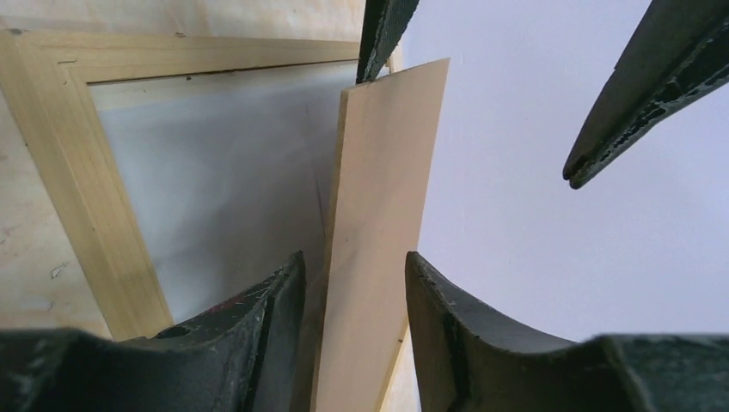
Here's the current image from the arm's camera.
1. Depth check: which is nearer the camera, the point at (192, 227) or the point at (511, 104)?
point at (192, 227)
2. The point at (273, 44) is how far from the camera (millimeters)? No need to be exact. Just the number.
243
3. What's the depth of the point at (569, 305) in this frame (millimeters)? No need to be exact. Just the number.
619
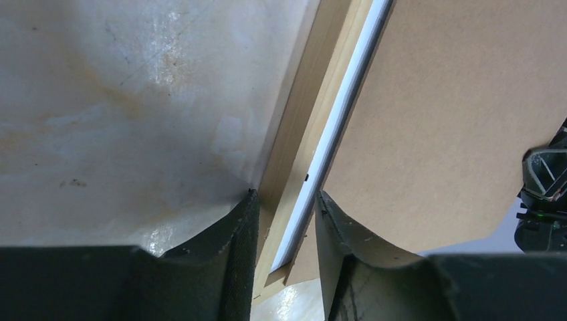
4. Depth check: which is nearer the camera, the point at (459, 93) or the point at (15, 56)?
point at (15, 56)
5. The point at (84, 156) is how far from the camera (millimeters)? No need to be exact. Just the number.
84
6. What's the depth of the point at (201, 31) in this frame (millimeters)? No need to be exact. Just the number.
91
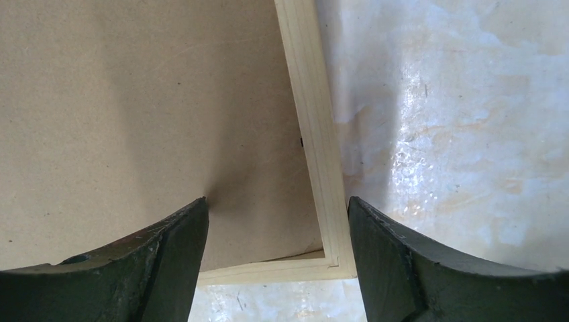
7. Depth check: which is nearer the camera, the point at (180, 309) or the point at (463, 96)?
point at (180, 309)
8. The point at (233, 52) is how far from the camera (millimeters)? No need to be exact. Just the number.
135
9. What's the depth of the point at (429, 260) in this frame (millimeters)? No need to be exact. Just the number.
71
